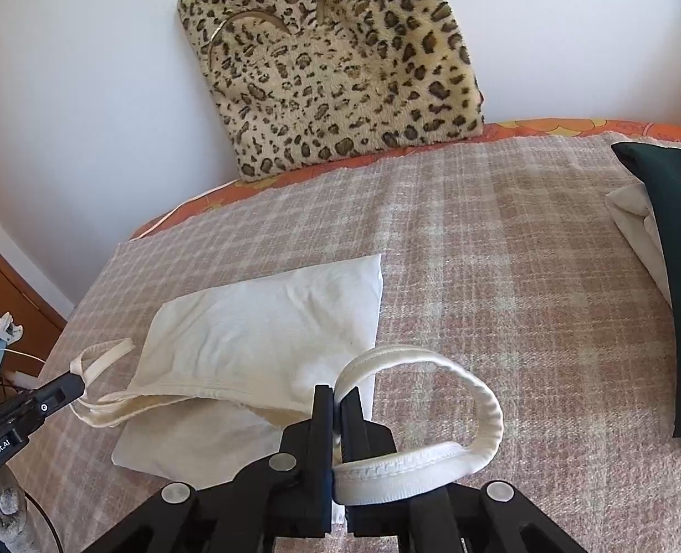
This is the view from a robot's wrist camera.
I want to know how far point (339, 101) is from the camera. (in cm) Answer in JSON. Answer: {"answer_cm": 39.4}
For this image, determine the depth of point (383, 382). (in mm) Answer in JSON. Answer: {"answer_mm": 184}
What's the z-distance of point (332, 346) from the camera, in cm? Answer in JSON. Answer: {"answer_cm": 20.1}
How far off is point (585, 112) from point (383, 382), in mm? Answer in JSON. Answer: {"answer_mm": 491}
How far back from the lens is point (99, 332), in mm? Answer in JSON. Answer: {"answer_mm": 383}
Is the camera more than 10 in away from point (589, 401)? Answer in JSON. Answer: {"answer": false}
